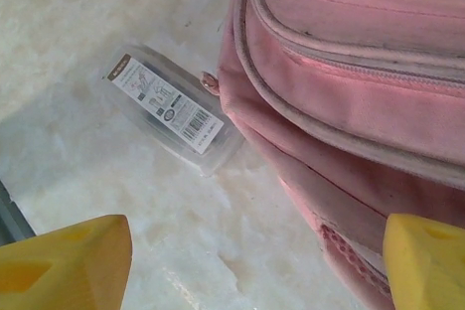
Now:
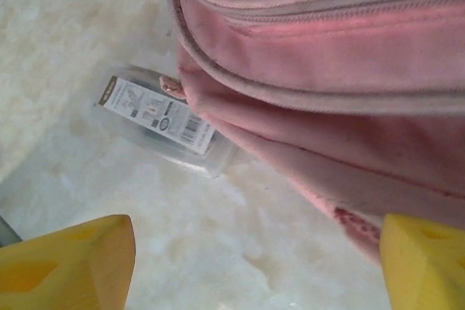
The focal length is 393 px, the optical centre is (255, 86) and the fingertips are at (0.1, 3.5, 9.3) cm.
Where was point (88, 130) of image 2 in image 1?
[90, 98]
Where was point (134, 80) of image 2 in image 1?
[146, 64]
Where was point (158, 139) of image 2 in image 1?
[160, 127]
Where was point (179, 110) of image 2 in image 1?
[186, 106]
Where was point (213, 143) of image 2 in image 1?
[212, 145]
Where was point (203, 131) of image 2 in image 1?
[205, 132]
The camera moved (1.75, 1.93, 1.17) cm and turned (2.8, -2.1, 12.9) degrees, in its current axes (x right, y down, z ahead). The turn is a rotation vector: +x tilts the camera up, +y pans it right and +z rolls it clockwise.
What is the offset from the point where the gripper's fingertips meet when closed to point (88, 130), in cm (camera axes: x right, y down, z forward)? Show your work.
Same point in image 1: (90, 98)
Lens distortion: small
Corrected for the turn = (90, 98) rotated by (-2.8, 2.1, -12.9) degrees = (115, 151)
Shift in x = 115 - 88 = 27 px
Pixels from centre = 115 - 255 = -140 px
Depth = (focal length × move right - pixels from centre × move ahead) / shift = (393 × 1.75 - (-140) × 1.17) / 27 = (687.75 - (-163.8)) / 27 = 851.55 / 27 = 31.5 cm
Right of the camera = (x - centre x) × depth / focal length = (88 - 255) × 31.5 / 393 = -13.4 cm
Down from the camera = (y - centre y) × depth / focal length = (130 - 86) × 31.5 / 393 = 3.5 cm
From the fingertips = (right, down, depth) - fingertips = (-13.4, 3.5, 31.5) - (0.1, 3.5, 9.3) = (-13.5, 0.0, 22.2) cm
Between the fingers? no
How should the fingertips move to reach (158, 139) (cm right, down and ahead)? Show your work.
Same point in image 1: (160, 127)
Lens distortion: small
Corrected for the turn = (160, 127) rotated by (-2.8, 2.1, -12.9) degrees = (188, 165)
Shift in x = 188 - 158 = 30 px
Pixels from centre = 188 - 255 = -67 px
Depth = (focal length × move right - pixels from centre × move ahead) / shift = (393 × 1.75 - (-67) × 1.17) / 30 = (687.75 - (-78.39)) / 30 = 766.14 / 30 = 25.5 cm
Right of the camera = (x - centre x) × depth / focal length = (158 - 255) × 25.5 / 393 = -6.3 cm
Down from the camera = (y - centre y) × depth / focal length = (139 - 86) × 25.5 / 393 = 3.4 cm
From the fingertips = (right, down, depth) - fingertips = (-6.3, 3.4, 25.5) - (0.1, 3.5, 9.3) = (-6.4, -0.1, 16.2) cm
Between the fingers? no
